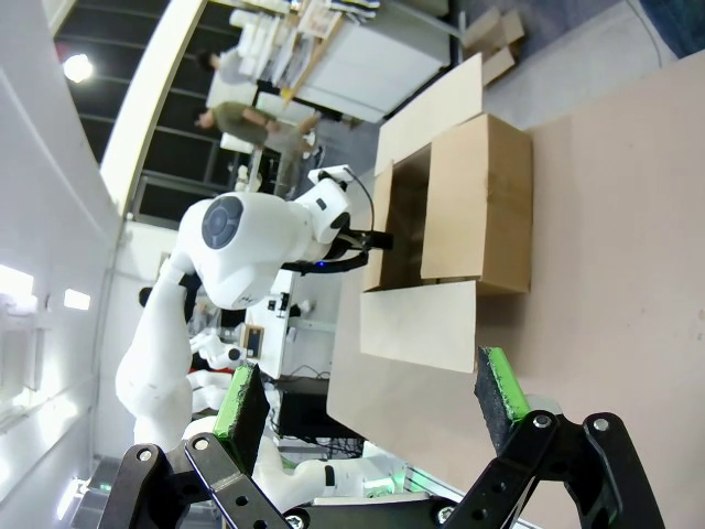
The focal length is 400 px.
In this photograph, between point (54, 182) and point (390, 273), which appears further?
point (54, 182)

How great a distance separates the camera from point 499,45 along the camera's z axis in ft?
6.101

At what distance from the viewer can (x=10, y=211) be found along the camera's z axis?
171.4 cm

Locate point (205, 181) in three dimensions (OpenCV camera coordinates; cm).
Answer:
(-201.6, -124.5, 516.4)

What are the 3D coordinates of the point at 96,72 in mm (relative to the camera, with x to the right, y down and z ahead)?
(-3371, -2630, 4060)

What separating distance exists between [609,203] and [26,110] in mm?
2639

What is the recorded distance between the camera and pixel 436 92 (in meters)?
0.654

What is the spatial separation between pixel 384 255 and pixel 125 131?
4.965 metres

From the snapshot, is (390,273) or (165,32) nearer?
(390,273)

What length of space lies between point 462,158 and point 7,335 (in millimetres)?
2658

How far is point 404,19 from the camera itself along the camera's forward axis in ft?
7.127

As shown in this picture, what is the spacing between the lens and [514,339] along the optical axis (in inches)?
21.79

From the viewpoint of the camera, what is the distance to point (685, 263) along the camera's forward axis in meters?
0.327

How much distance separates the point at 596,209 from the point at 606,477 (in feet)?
1.561

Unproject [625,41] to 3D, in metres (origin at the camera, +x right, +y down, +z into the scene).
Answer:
(1.119, -0.947, 1.178)

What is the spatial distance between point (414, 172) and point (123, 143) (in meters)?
4.896

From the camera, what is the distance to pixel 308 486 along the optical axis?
859 millimetres

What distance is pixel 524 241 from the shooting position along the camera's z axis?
0.546m

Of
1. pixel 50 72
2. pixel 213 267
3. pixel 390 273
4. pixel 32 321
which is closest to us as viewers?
pixel 213 267

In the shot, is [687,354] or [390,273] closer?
[687,354]

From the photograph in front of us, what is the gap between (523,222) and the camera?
1.799ft

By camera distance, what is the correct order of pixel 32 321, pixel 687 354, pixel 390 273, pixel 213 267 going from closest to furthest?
pixel 687 354 < pixel 213 267 < pixel 390 273 < pixel 32 321

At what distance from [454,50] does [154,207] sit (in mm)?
4223
